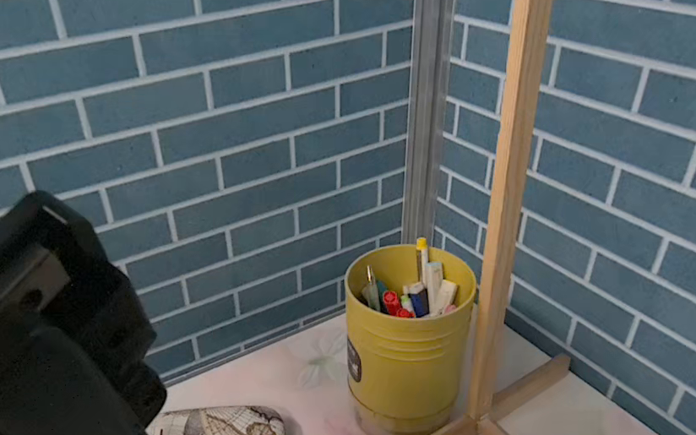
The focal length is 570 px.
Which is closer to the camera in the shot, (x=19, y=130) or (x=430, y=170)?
(x=19, y=130)

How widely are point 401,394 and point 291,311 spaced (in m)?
0.278

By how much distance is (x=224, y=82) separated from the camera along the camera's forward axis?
59.9cm

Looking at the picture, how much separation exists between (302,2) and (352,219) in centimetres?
24.7

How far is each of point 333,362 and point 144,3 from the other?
0.399m

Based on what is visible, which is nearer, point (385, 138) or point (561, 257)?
point (561, 257)

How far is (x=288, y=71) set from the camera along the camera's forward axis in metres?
0.638

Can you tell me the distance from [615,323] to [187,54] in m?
0.498

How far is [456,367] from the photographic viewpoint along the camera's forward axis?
1.676ft

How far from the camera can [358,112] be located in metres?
0.705

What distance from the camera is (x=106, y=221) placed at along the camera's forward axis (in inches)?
22.56

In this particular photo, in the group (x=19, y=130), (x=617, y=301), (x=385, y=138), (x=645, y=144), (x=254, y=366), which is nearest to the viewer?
(x=19, y=130)

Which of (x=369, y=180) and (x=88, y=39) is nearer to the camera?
(x=88, y=39)

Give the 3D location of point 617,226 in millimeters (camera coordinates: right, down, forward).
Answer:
(257, 15, 591)

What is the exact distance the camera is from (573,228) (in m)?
0.633

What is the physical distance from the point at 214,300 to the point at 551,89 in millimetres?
418

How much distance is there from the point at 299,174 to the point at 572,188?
0.291 m

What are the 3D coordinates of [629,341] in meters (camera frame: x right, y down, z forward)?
(0.285, 0.123, 0.605)

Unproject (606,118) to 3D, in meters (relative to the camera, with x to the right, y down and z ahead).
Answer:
(0.232, -0.077, 0.579)

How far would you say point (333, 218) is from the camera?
738 millimetres

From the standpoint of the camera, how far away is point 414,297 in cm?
55.4

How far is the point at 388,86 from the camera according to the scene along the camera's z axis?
71.6 cm

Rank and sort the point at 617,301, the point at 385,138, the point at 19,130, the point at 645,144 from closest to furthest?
1. the point at 19,130
2. the point at 645,144
3. the point at 617,301
4. the point at 385,138
